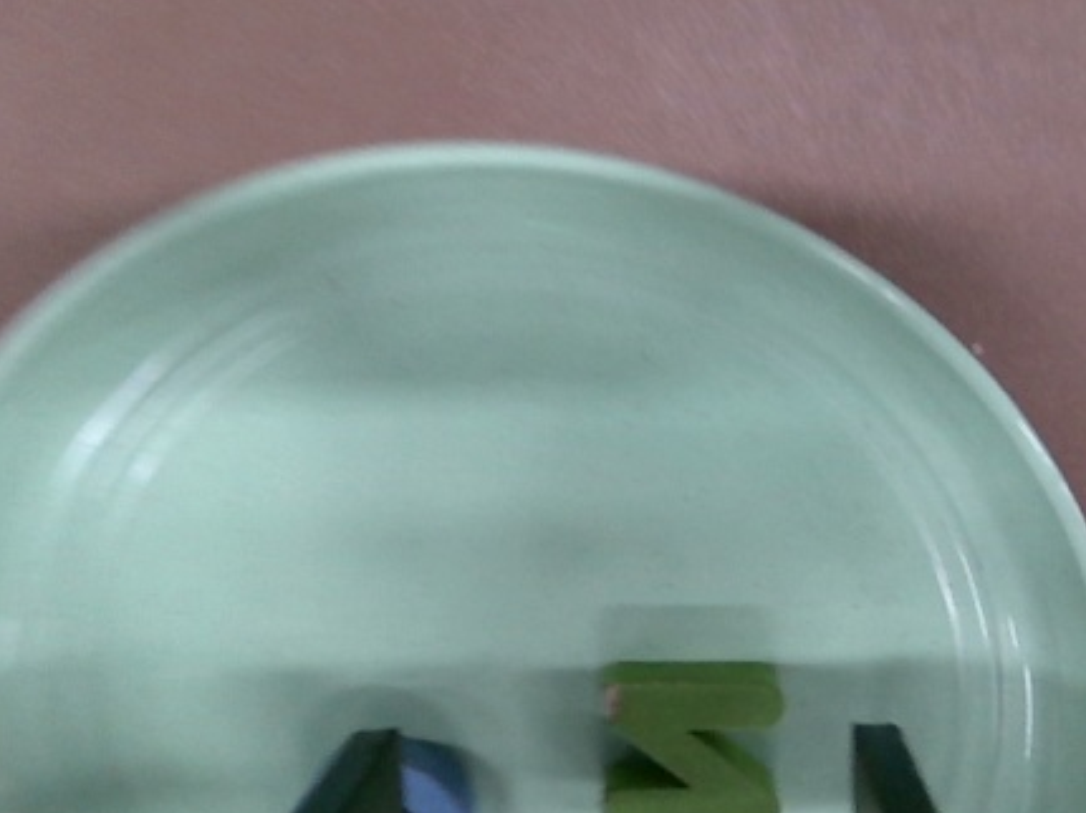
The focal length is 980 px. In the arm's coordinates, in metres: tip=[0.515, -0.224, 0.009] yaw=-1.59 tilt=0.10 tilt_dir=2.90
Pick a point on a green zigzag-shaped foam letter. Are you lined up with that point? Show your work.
Green zigzag-shaped foam letter: at (690, 746)
Where the gripper would land: (628, 745)
Gap right in the picture ~ 0.010 m
Gap up in the picture ~ 0.000 m
Picture right, in the arm's axes = (cos(yaw), sin(yaw)) = (cos(-1.59), sin(-1.59)) = (-0.019, -1.000)
Picture up, in the arm's axes = (-sin(yaw), cos(yaw)) = (1.000, -0.019)
Move = gap right * picture right + gap up * picture up = 0.010 * (-0.019, -1.000) + 0.000 * (1.000, -0.019) = (0.000, -0.010) m
Target = tip + move = (0.515, -0.224) + (0.000, -0.010) = (0.515, -0.234) m
Distance to move = sqrt(0.000**2 + (-0.010)**2) = 0.010 m
Lined up (within 0.02 m)? 0.010 < 0.02, so yes
